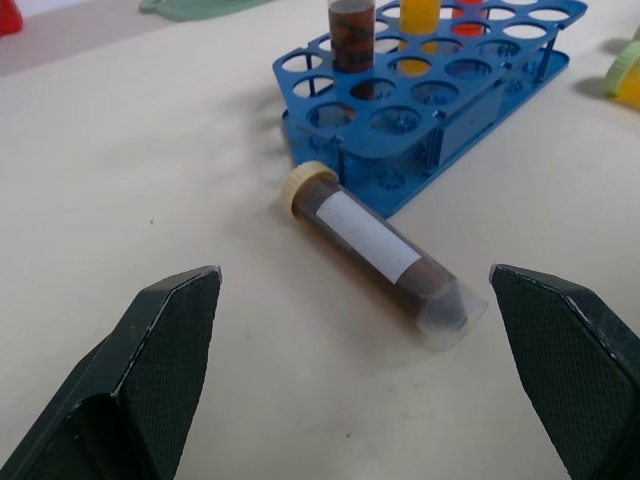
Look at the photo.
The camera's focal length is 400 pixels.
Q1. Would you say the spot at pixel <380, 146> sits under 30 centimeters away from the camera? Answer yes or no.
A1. Yes.

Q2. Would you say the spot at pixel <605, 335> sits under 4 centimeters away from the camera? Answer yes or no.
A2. No.

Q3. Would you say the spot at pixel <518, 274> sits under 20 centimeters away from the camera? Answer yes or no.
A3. Yes.

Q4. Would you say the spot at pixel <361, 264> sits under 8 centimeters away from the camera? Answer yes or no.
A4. No.

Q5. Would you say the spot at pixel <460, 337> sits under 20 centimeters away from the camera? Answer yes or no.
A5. Yes.

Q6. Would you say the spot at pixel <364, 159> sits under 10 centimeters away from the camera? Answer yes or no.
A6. No.

